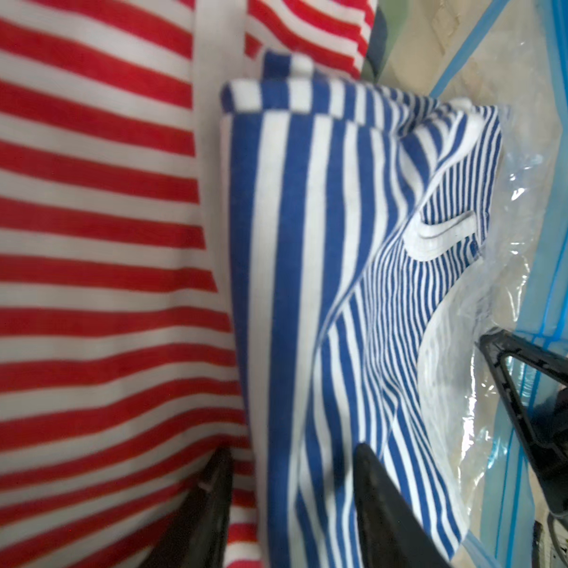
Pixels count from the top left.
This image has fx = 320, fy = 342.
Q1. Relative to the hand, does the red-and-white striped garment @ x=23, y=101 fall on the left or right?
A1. I'm going with left.

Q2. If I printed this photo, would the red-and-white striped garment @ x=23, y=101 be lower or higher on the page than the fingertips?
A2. The red-and-white striped garment @ x=23, y=101 is higher in the photo.

